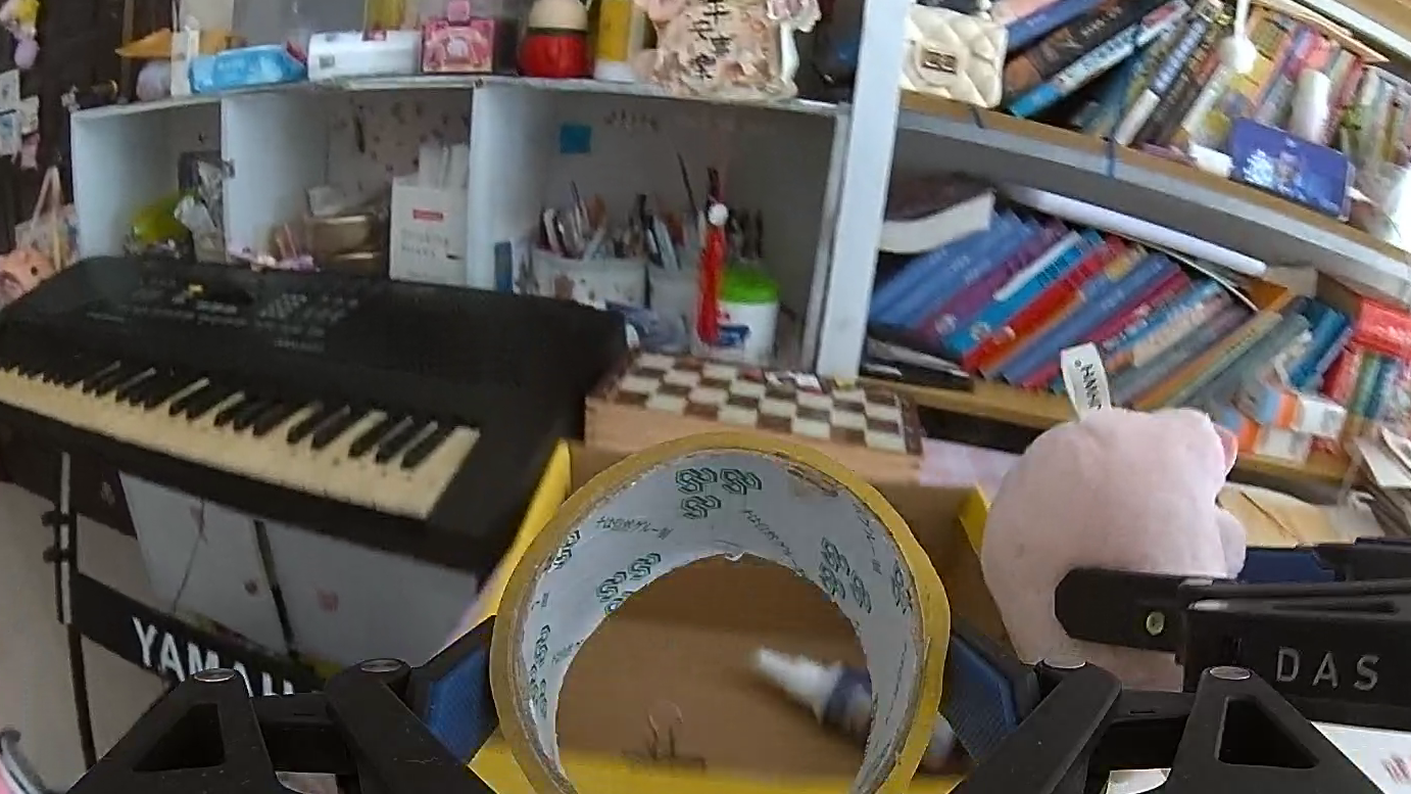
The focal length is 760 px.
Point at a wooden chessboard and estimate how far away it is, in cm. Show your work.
Pixel: (652, 401)
Edge pixels: (589, 398), (921, 434)
Apparent size = √((921 − 589)² + (434 − 398)²) = 334 px
Physical size ≈ 28.8 cm
Distance from the camera = focal length × physical size ÷ apparent size = 760 × 28.8 ÷ 334 = 65.5 cm
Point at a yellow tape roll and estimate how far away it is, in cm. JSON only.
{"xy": [698, 498], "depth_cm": 15.3}
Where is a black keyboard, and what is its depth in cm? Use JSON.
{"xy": [386, 414], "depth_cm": 62.6}
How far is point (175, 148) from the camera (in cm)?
102.7
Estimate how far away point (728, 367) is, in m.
0.736
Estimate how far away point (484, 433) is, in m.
0.601
